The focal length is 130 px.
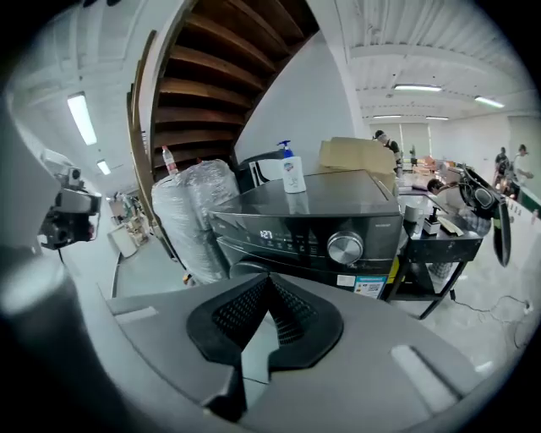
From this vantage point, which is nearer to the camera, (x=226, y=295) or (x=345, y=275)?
(x=226, y=295)

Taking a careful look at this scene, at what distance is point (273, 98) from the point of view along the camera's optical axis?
134.2 cm

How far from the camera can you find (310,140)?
1.434 metres

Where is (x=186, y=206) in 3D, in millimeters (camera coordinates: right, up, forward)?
(-533, 32, 717)

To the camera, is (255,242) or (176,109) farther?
(176,109)

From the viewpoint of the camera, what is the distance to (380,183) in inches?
12.23

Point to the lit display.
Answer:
(265,234)

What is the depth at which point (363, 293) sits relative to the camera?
0.233m

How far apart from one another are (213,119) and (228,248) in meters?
1.535

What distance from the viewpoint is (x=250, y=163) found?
1.301 meters

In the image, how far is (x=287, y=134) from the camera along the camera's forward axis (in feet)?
4.946

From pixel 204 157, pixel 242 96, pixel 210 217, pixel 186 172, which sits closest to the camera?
pixel 210 217

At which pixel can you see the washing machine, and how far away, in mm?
(322, 216), 230 mm

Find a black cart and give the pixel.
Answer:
[439, 244]

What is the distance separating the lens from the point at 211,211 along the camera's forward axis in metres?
0.469

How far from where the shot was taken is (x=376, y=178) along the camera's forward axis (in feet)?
1.199

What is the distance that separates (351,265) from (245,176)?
1.358m

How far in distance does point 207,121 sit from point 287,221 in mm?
1591

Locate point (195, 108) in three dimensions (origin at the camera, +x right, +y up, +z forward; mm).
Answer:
(-807, 1107, 1021)

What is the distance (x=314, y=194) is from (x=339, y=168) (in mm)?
636

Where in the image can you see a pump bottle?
[293, 172]
